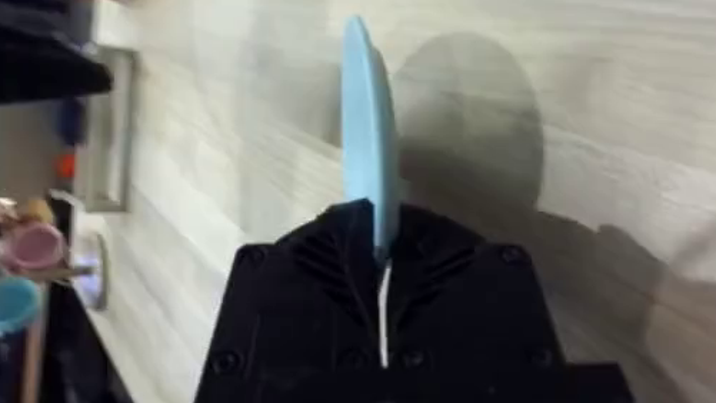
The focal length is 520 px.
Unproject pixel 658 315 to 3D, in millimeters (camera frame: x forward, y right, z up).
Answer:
(176, 102, -39)

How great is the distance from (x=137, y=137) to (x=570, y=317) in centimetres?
50.8

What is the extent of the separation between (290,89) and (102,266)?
1.462ft

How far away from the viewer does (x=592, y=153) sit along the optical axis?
192 millimetres

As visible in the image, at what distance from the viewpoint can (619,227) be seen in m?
0.18

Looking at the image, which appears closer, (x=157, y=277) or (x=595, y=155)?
(x=595, y=155)

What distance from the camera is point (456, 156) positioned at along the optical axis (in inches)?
9.48

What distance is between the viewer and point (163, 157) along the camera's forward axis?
20.51 inches

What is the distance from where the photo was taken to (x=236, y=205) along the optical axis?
40.6 cm

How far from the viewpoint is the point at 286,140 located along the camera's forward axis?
0.35 m

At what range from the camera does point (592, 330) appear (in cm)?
19.4

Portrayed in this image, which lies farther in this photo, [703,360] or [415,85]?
[415,85]

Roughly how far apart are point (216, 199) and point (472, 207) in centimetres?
25.9

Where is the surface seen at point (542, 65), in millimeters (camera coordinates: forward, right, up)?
(206, 74, 55)

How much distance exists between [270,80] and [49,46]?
0.528 feet

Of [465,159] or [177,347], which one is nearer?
[465,159]

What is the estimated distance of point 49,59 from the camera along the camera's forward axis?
21.3 centimetres

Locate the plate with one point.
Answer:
(368, 112)
